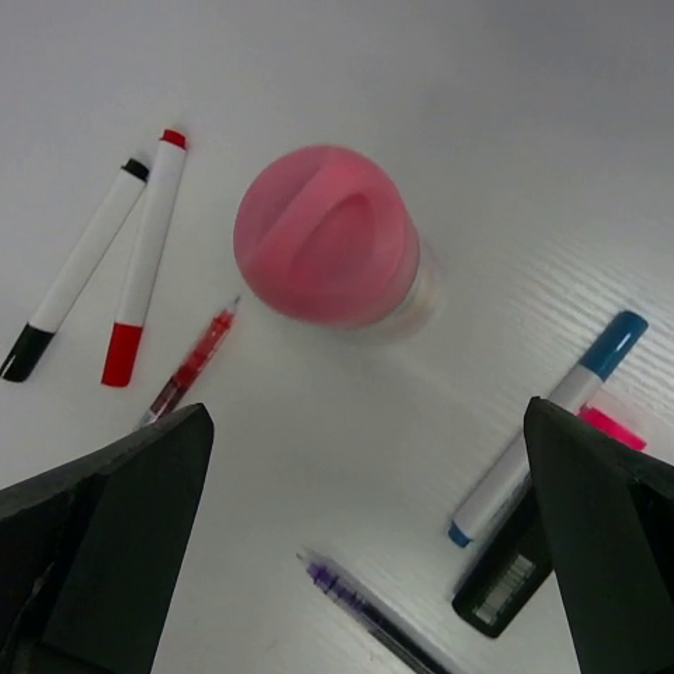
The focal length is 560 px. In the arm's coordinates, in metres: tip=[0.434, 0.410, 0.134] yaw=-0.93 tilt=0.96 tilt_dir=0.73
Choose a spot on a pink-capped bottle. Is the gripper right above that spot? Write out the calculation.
Pink-capped bottle: pixel (332, 253)
Going straight down, the gripper lands at: (404, 403)
Offset right in the picture ≈ -0.003 m
Offset up in the picture ≈ 0.037 m
Picture right, in the arm's axes = (cos(yaw), sin(yaw)) = (cos(-0.93), sin(-0.93)) = (0.598, -0.802)
Picture up, in the arm's axes = (-sin(yaw), cos(yaw)) = (0.802, 0.598)
Move = offset right × picture right + offset up × picture up = -0.003 × (0.598, -0.802) + 0.037 × (0.802, 0.598) = (0.028, 0.025) m
Goal = tip + move = (0.434, 0.410) + (0.028, 0.025) = (0.462, 0.435) m
Length of the move = √(0.028² + 0.025²) = 0.038 m
Lined up (within 0.02 m)? 0.038 ≥ 0.02, so no
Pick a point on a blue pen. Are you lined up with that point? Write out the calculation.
Blue pen: pixel (500, 485)
Going straight down, the gripper lands at: (404, 403)
Offset right in the picture ≈ 0.041 m
Offset up in the picture ≈ -0.035 m
Picture right, in the arm's axes = (cos(yaw), sin(yaw)) = (cos(-0.93), sin(-0.93)) = (0.598, -0.802)
Picture up, in the arm's axes = (-sin(yaw), cos(yaw)) = (0.802, 0.598)
Move = offset right × picture right + offset up × picture up = 0.041 × (0.598, -0.802) + (-0.035) × (0.802, 0.598) = (-0.004, -0.054) m
Goal = tip + move = (0.434, 0.410) + (-0.004, -0.054) = (0.430, 0.356) m
Length of the move = √((-0.004)² + (-0.054)²) = 0.054 m
Lined up (within 0.02 m)? 0.054 ≥ 0.02, so no
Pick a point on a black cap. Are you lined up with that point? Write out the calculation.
Black cap: pixel (32, 343)
Going straight down, the gripper lands at: (404, 403)
Offset right in the picture ≈ -0.178 m
Offset up in the picture ≈ 0.029 m
Picture right, in the arm's axes = (cos(yaw), sin(yaw)) = (cos(-0.93), sin(-0.93)) = (0.598, -0.802)
Picture up, in the arm's axes = (-sin(yaw), cos(yaw)) = (0.802, 0.598)
Move = offset right × picture right + offset up × picture up = -0.178 × (0.598, -0.802) + 0.029 × (0.802, 0.598) = (-0.083, 0.160) m
Goal = tip + move = (0.434, 0.410) + (-0.083, 0.160) = (0.351, 0.570) m
Length of the move = √((-0.083)² + 0.160²) = 0.180 m
Lined up (within 0.02 m)? 0.180 ≥ 0.02, so no
